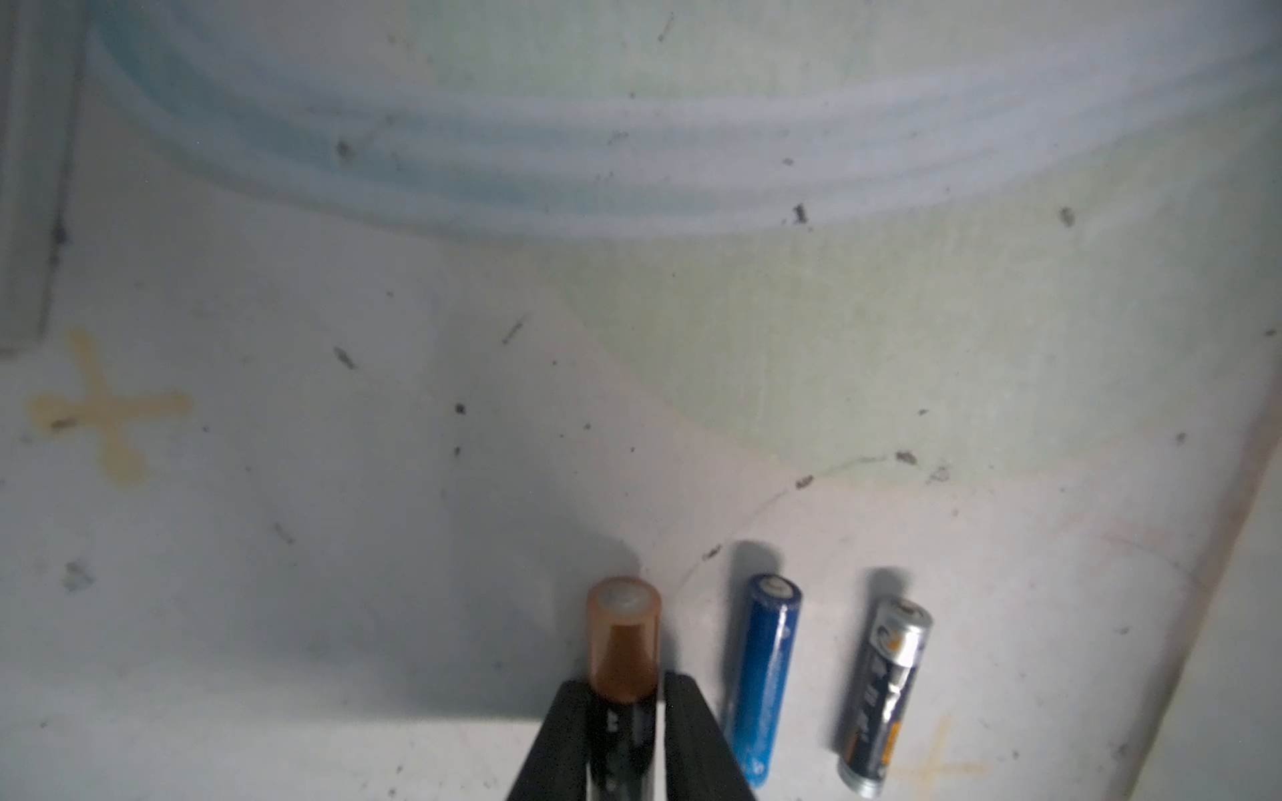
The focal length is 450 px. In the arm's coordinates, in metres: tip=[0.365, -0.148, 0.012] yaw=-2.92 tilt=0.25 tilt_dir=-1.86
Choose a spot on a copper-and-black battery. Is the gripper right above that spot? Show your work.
Copper-and-black battery: at (623, 645)
Where the gripper would land: (629, 676)
Gap right in the image: about -0.003 m
Gap up in the image: about 0.016 m
Image right, in the arm's axes = (cos(yaw), sin(yaw)) = (cos(-2.92), sin(-2.92)) = (-0.976, -0.220)
Image up, in the arm's axes = (-sin(yaw), cos(yaw)) = (0.220, -0.976)
Move = gap right * image right + gap up * image up = -0.003 * (-0.976, -0.220) + 0.016 * (0.220, -0.976) = (0.006, -0.015) m
Target = tip + move = (0.365, -0.148) + (0.006, -0.015) = (0.371, -0.163) m
Length of the move = sqrt(0.006^2 + (-0.015)^2) = 0.016 m
Lined up (within 0.02 m)? 0.016 < 0.02, so yes
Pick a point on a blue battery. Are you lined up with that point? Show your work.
Blue battery: at (762, 679)
Where the gripper would land: (629, 676)
Gap right in the image: about 0.026 m
Gap up in the image: about 0.004 m
Image right, in the arm's axes = (cos(yaw), sin(yaw)) = (cos(-2.92), sin(-2.92)) = (-0.976, -0.220)
Image up, in the arm's axes = (-sin(yaw), cos(yaw)) = (0.220, -0.976)
Move = gap right * image right + gap up * image up = 0.026 * (-0.976, -0.220) + 0.004 * (0.220, -0.976) = (-0.024, -0.010) m
Target = tip + move = (0.365, -0.148) + (-0.024, -0.010) = (0.341, -0.158) m
Length of the move = sqrt((-0.024)^2 + (-0.010)^2) = 0.026 m
Lined up (within 0.02 m)? 0.026 >= 0.02, so no
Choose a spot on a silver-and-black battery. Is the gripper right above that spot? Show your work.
Silver-and-black battery: at (885, 693)
Where the gripper would land: (629, 676)
Gap right in the image: about 0.053 m
Gap up in the image: about -0.003 m
Image right, in the arm's axes = (cos(yaw), sin(yaw)) = (cos(-2.92), sin(-2.92)) = (-0.976, -0.220)
Image up, in the arm's axes = (-sin(yaw), cos(yaw)) = (0.220, -0.976)
Move = gap right * image right + gap up * image up = 0.053 * (-0.976, -0.220) + (-0.003) * (0.220, -0.976) = (-0.052, -0.009) m
Target = tip + move = (0.365, -0.148) + (-0.052, -0.009) = (0.313, -0.157) m
Length of the move = sqrt((-0.052)^2 + (-0.009)^2) = 0.053 m
Lined up (within 0.02 m)? 0.053 >= 0.02, so no
